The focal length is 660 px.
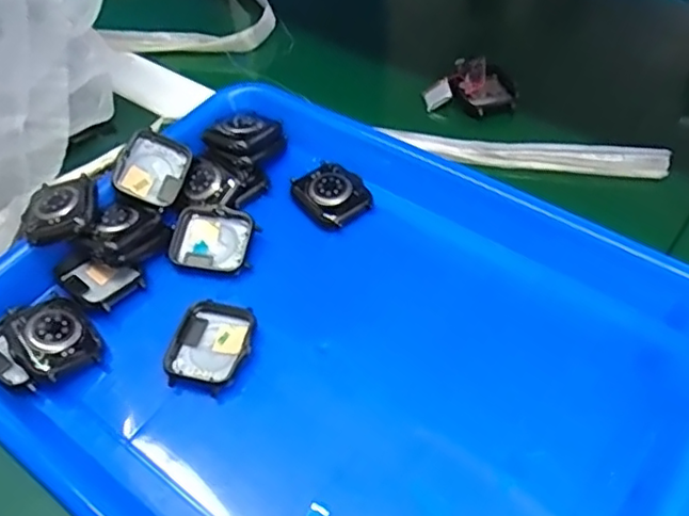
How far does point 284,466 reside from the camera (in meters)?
0.29

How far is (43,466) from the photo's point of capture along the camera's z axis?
30.5 cm

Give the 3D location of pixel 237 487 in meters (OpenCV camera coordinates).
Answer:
(-0.047, 0.101, 0.287)

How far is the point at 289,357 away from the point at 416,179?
0.445 feet

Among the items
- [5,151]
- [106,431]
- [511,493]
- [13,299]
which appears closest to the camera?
[511,493]

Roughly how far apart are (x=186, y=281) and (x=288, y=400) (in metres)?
0.09

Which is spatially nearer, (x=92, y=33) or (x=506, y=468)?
(x=506, y=468)

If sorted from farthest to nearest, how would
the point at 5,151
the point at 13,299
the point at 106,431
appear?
the point at 5,151 > the point at 13,299 > the point at 106,431

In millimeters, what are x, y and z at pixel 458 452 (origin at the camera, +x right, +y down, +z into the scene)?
(51, 87, 292)

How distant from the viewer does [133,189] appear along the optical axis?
374mm

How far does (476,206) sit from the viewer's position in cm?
37.4

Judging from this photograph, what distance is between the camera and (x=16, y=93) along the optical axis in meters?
0.37

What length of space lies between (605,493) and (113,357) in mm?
240

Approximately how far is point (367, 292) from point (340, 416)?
7.3 cm

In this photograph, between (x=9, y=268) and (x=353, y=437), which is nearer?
(x=353, y=437)

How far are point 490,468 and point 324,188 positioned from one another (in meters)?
0.18

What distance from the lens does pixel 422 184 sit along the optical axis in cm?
38.9

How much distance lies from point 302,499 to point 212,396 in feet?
0.21

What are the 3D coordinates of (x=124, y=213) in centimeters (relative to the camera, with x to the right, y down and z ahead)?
(-12.0, -2.4, 35.7)

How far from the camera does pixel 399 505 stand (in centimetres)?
27.8

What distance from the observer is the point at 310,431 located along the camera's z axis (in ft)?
0.98

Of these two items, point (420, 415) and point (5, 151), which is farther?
point (5, 151)

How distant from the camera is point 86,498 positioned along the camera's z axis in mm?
295
